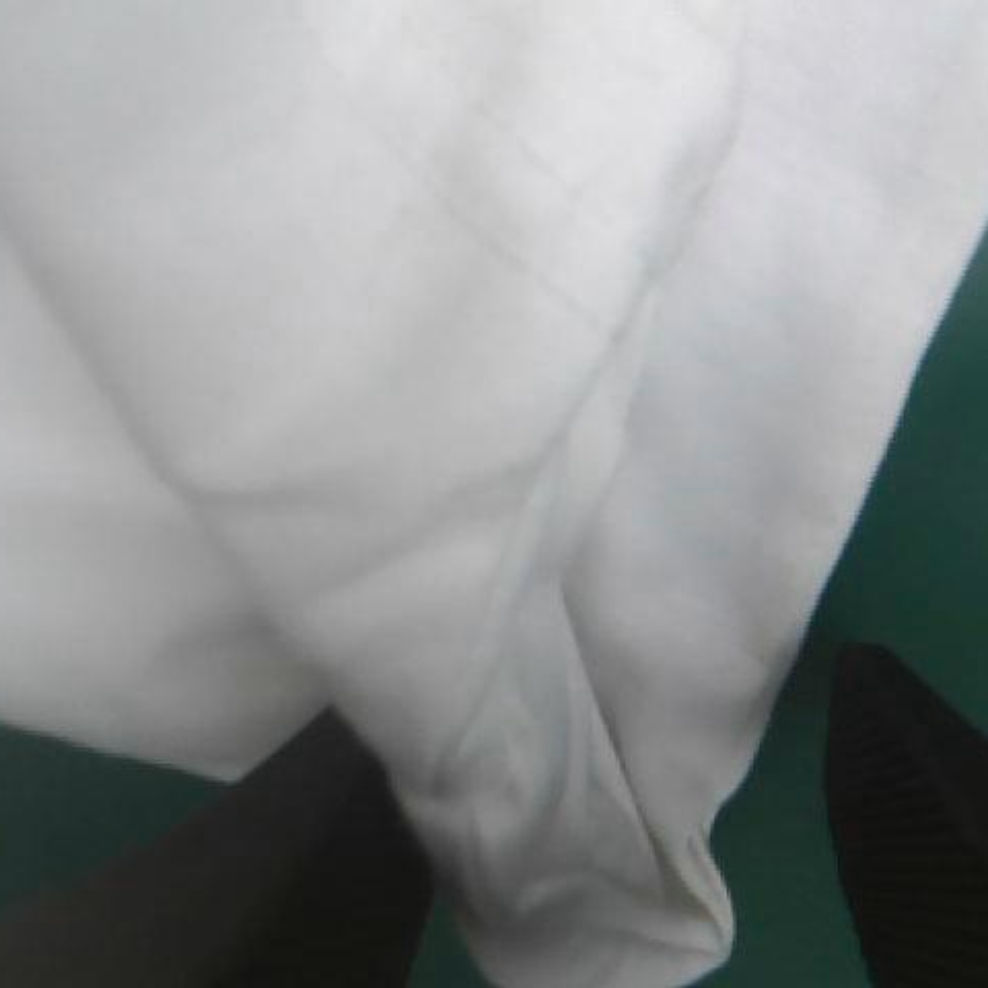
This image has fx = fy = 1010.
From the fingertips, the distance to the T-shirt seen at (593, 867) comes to 0.021 m.
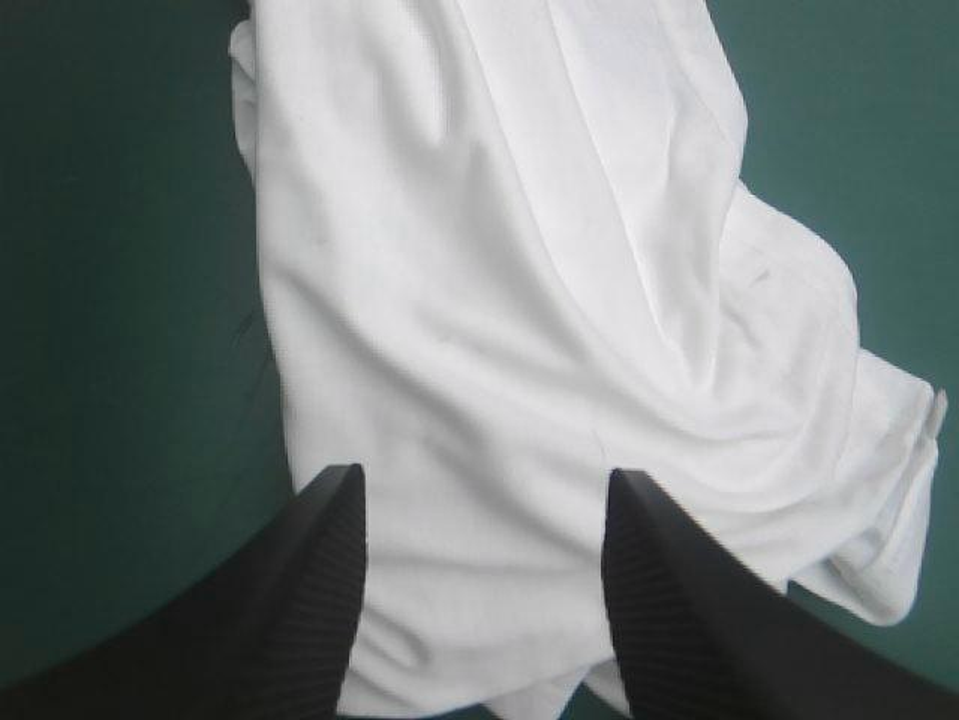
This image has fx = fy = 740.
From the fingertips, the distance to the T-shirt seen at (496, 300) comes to 0.152 m.
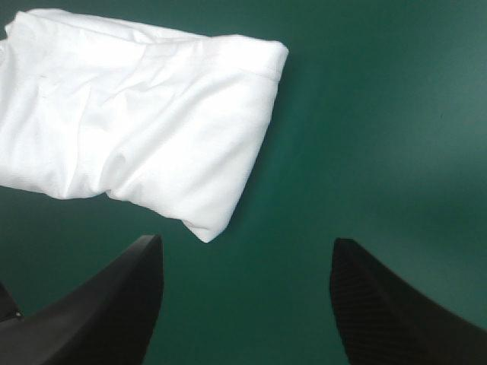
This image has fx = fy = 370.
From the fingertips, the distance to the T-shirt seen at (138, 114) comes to 0.182 m.
